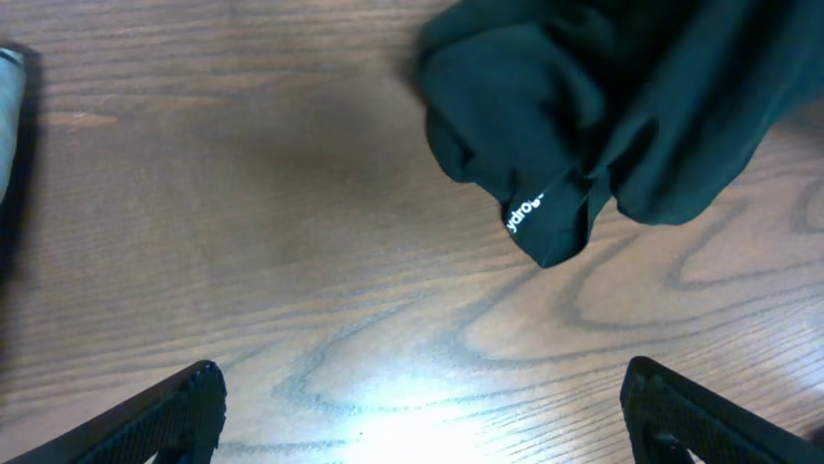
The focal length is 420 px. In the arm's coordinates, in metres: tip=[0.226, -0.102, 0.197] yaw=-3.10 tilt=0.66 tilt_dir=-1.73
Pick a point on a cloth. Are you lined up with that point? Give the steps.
Cloth: at (13, 75)
Where the gripper would land if lowered straight down: (366, 333)
Error right in the picture ~ -0.231 m
Error up in the picture ~ 0.159 m
Picture right, in the arm's axes = (cos(yaw), sin(yaw)) = (cos(-3.10), sin(-3.10)) = (-0.999, -0.042)
Picture up, in the arm's axes = (-sin(yaw), cos(yaw)) = (0.042, -0.999)
Move = error right * picture right + error up * picture up = -0.231 * (-0.999, -0.042) + 0.159 * (0.042, -0.999) = (0.237, -0.149) m
New position = tip + move = (0.226, -0.102) + (0.237, -0.149) = (0.463, -0.251) m
Length of the move = sqrt(0.237**2 + (-0.149)**2) = 0.280 m
Lined up (within 0.02 m)? 0.280 >= 0.02, so no
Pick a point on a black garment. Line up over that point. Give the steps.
Black garment: at (601, 98)
Where the gripper would land if lowered straight down: (366, 333)
Error right in the picture ~ 0.175 m
Error up in the picture ~ 0.182 m
Picture right, in the arm's axes = (cos(yaw), sin(yaw)) = (cos(-3.10), sin(-3.10)) = (-0.999, -0.042)
Picture up, in the arm's axes = (-sin(yaw), cos(yaw)) = (0.042, -0.999)
Move = error right * picture right + error up * picture up = 0.175 * (-0.999, -0.042) + 0.182 * (0.042, -0.999) = (-0.167, -0.189) m
New position = tip + move = (0.226, -0.102) + (-0.167, -0.189) = (0.059, -0.291) m
Length of the move = sqrt((-0.167)**2 + (-0.189)**2) = 0.252 m
Lined up to begin with (within 0.02 m)? 0.252 >= 0.02, so no
